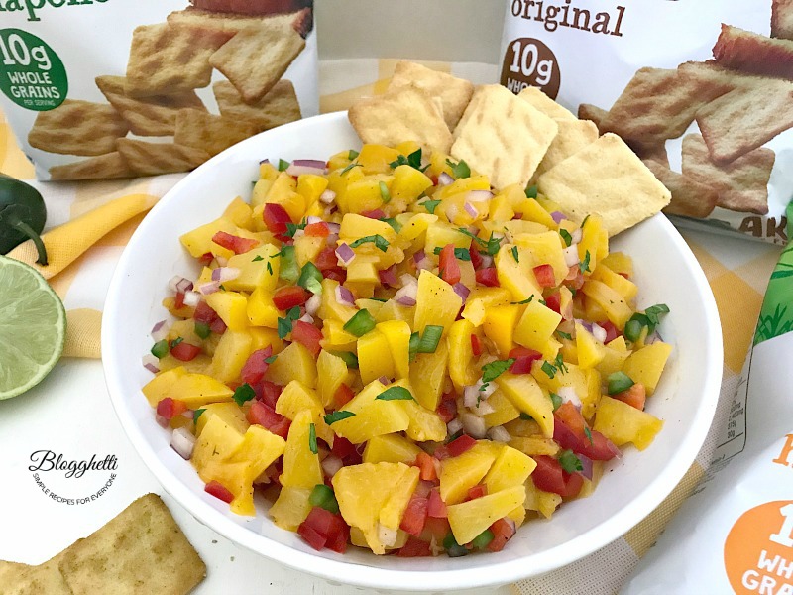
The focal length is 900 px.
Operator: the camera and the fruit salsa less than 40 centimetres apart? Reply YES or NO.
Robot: YES.
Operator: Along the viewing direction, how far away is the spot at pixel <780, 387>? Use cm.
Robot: 36.9 centimetres.
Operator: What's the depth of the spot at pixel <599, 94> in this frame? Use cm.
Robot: 43.6 centimetres.
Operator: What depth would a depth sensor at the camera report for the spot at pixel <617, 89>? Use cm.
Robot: 43.0 centimetres.
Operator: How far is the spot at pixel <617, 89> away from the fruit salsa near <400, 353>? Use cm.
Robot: 18.6 centimetres.
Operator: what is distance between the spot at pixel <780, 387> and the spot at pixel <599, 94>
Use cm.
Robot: 16.2 centimetres.
